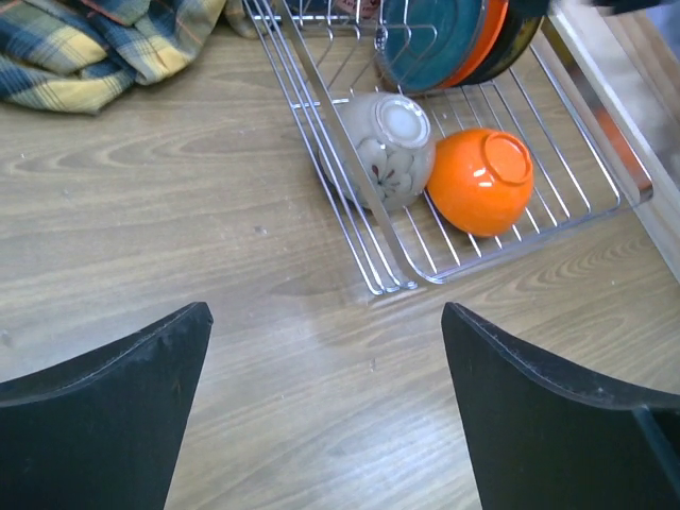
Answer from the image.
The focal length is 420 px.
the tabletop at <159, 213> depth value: 34 cm
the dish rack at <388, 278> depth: 40 cm
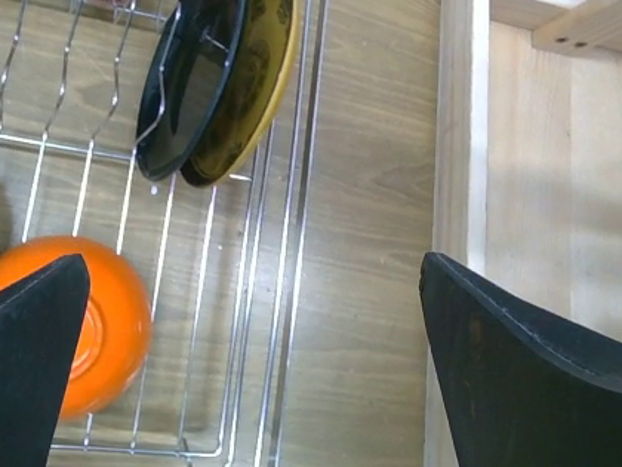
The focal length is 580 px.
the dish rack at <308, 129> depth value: 42 cm
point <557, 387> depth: 8 cm
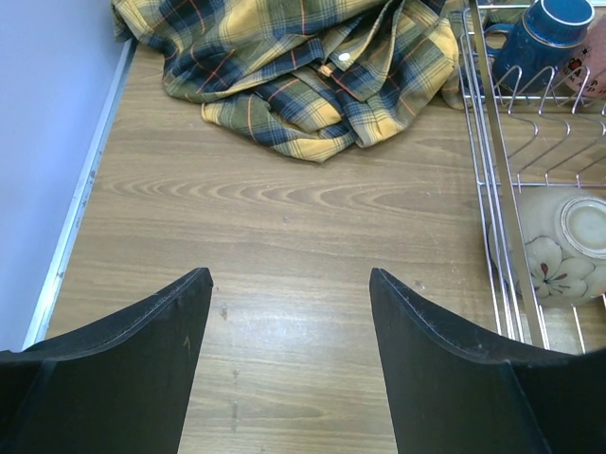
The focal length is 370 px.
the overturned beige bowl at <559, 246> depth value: 29 cm
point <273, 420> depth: 33 cm
